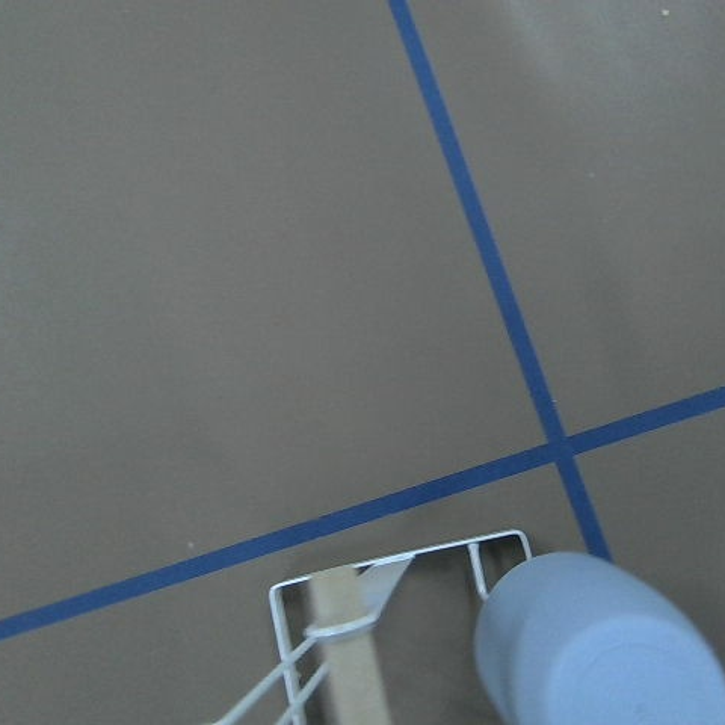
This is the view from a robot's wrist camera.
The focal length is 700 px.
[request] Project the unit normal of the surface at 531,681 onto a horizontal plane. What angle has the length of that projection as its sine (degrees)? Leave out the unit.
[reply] 62
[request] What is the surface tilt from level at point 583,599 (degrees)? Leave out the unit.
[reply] 78
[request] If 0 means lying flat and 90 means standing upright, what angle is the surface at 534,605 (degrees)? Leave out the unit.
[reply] 79
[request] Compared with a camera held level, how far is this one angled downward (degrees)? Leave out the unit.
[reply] 76
